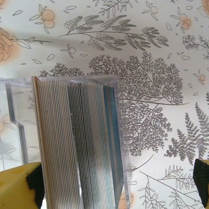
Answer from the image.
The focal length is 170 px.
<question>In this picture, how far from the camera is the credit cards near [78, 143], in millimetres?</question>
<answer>approximately 90mm</answer>
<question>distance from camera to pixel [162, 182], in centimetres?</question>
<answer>approximately 18.1cm</answer>
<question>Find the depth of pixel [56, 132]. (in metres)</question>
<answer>approximately 0.087m</answer>
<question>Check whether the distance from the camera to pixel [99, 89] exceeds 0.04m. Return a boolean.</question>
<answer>true</answer>
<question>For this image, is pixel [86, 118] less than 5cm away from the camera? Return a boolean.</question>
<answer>false</answer>
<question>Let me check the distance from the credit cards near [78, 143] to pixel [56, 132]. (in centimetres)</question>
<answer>approximately 1.3cm</answer>
